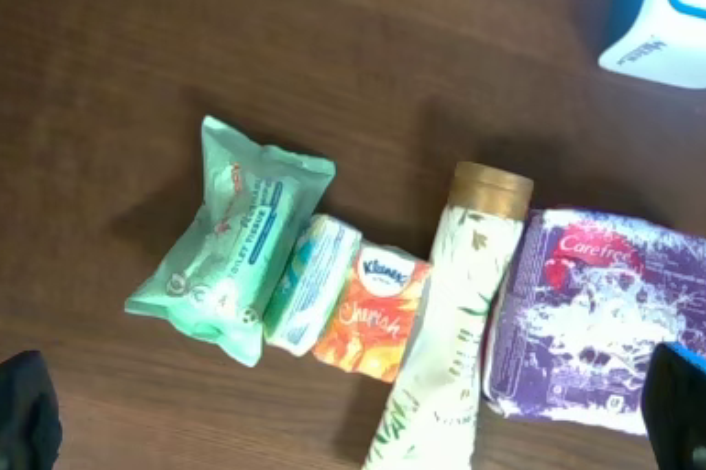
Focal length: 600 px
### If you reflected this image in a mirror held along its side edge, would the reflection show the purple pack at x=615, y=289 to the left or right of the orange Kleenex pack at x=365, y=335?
left

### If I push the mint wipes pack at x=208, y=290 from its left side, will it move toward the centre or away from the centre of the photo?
toward the centre

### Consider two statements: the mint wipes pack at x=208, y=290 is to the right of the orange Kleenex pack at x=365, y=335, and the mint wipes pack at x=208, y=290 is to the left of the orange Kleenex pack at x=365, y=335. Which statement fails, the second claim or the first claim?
the first claim

